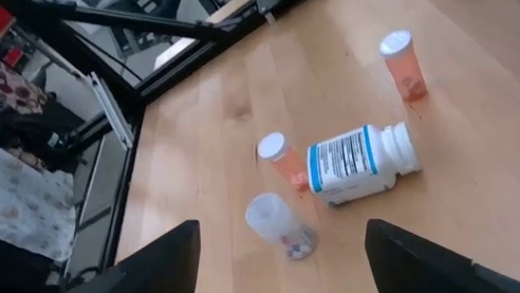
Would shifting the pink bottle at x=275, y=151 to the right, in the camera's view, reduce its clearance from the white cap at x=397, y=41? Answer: yes
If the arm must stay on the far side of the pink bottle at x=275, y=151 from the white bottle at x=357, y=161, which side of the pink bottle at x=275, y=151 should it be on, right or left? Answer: left
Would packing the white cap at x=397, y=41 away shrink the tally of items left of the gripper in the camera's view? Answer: no
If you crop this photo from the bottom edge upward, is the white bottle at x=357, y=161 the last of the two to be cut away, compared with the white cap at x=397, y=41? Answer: no
